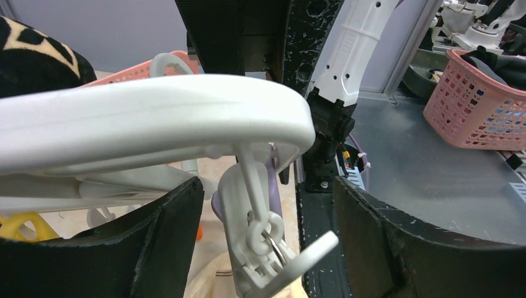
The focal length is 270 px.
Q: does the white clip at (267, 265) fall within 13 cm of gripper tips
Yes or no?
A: Yes
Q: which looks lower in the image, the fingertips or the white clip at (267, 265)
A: The white clip at (267, 265)
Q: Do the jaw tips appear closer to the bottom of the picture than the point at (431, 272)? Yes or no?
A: No
